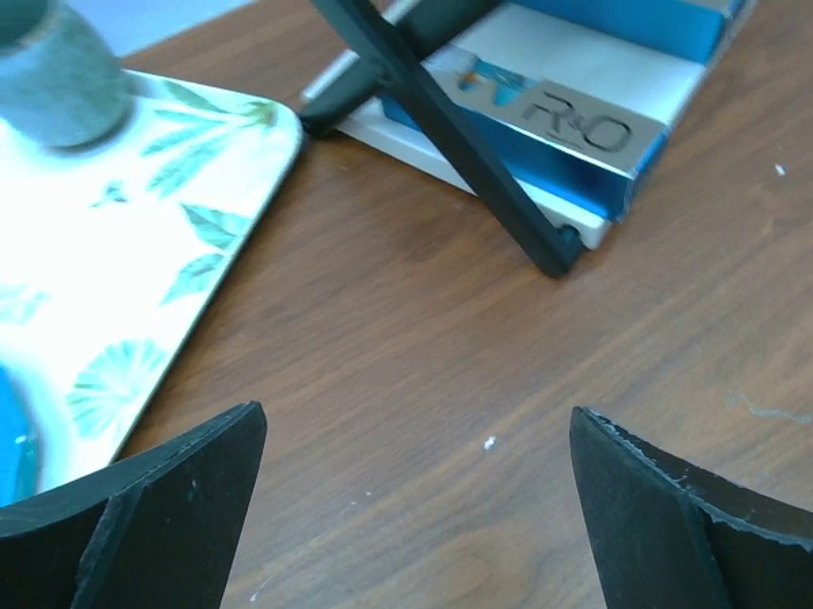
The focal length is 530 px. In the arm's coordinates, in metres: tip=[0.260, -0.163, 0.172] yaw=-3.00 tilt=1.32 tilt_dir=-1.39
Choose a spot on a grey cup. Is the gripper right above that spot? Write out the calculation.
Grey cup: at (64, 96)
Spot straight below the gripper: (460, 507)
Offset right in the image ≈ -0.277 m
Offset up in the image ≈ 0.278 m
Image right, in the arm's axes = (cos(yaw), sin(yaw)) = (cos(-3.00), sin(-3.00)) = (-0.990, -0.141)
Image up, in the arm's axes = (-sin(yaw), cos(yaw)) = (0.141, -0.990)
Move = offset right · image right + offset up · image up = -0.277 · (-0.990, -0.141) + 0.278 · (0.141, -0.990) = (0.313, -0.236) m
New position = tip + move = (0.260, -0.163) + (0.313, -0.236) = (0.573, -0.399) m
Distance to move = √(0.313² + (-0.236)²) = 0.392 m
Lined up (within 0.02 m)? 0.392 ≥ 0.02, so no
